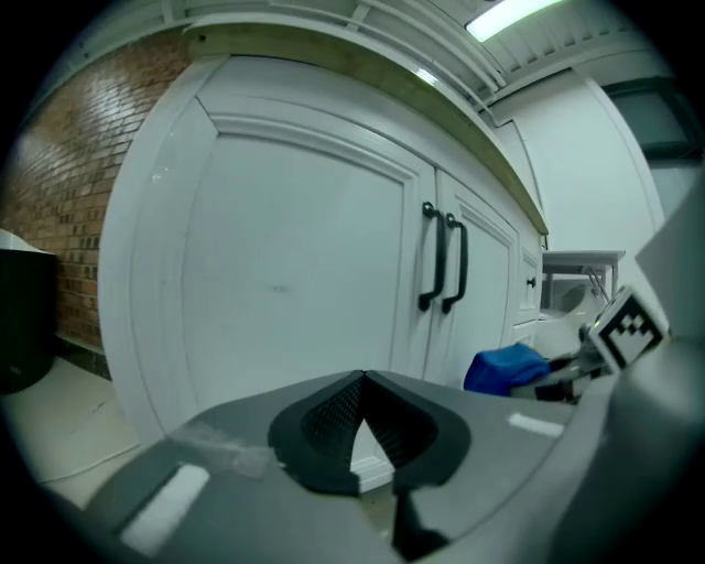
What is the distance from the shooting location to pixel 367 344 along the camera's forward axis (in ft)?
0.510

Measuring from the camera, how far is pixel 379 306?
0.159m

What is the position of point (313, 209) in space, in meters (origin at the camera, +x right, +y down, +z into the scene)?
(-0.037, -0.066, 0.129)

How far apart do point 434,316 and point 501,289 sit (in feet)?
0.705

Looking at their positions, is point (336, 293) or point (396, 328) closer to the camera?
point (336, 293)

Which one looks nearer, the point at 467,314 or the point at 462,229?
the point at 462,229

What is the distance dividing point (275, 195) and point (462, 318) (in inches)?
10.39

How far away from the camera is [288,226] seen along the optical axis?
122 mm

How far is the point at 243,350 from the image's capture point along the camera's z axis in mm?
113

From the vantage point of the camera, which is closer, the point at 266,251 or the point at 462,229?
the point at 266,251

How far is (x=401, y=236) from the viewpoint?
16.5 centimetres

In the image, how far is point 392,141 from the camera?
151mm

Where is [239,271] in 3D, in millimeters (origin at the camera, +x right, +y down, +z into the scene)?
(-89, -12, 109)

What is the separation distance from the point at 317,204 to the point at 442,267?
0.131 m

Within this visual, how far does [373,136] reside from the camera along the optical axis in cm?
14.1

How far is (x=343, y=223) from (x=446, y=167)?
0.181m

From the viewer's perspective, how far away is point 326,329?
0.140m

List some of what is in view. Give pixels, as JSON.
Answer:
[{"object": "cloth", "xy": [507, 366]}]
